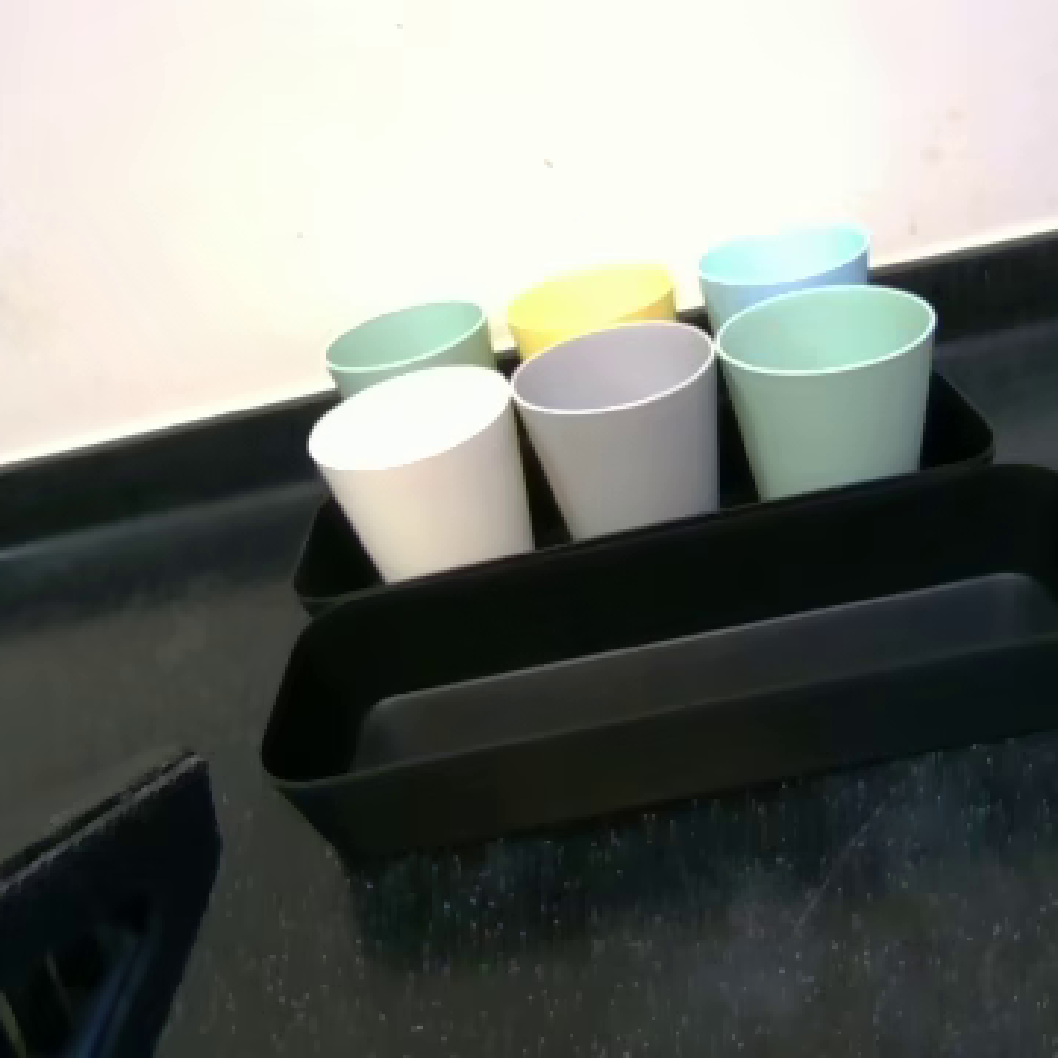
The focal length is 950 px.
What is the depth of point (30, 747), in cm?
39.6
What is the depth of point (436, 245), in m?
0.546
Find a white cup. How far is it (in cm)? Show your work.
Position in the image: (418, 468)
Endpoints: (334, 493), (517, 450)
Apparent span = √((517 - 334)² + (493 - 450)²) = 188 px
Actual span ≈ 7.2 cm
Distance from the camera = focal length · actual span / apparent span = 950 · 7.2 / 188 = 36.4 cm
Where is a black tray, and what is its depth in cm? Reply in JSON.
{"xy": [953, 589], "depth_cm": 36.2}
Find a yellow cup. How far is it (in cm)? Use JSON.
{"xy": [595, 298], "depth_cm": 49.1}
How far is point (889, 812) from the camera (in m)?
0.284
